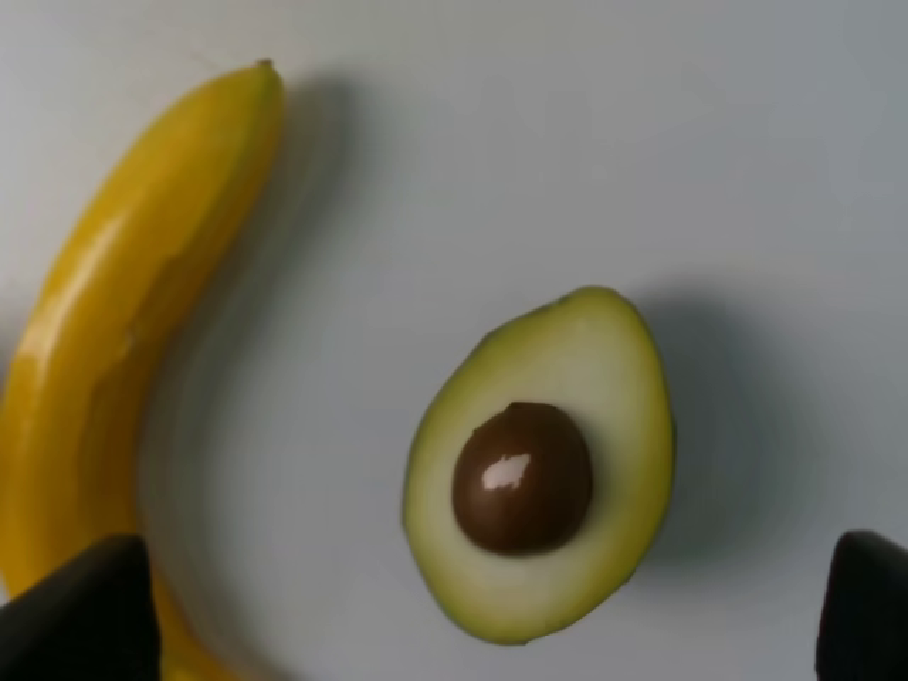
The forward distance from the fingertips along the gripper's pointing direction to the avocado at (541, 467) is 74 millimetres.
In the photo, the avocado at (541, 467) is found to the right of the gripper.
